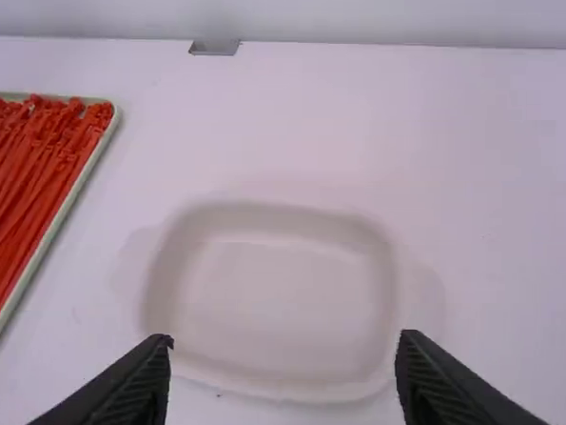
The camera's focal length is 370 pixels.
How far does the spot at pixel 360,269 lie from the point of view of this shot in inches?
=> about 12.0 inches
If I'm looking through this camera, how far away is the spot at pixel 236,370 in inches?
=> about 10.8 inches
I need to know if the spot at pixel 527,50 is closer than 7 inches to the camera.
=> no
Answer this for the image: the spot at pixel 42,281 closer to the camera than the spot at pixel 68,70?
=> yes
In terms of distance to the camera, which is greater: the spot at pixel 213,129 or the spot at pixel 306,251?
=> the spot at pixel 213,129
Distance of the spot at pixel 213,129 relative to the spot at pixel 236,370 in inches?
=> about 10.0 inches
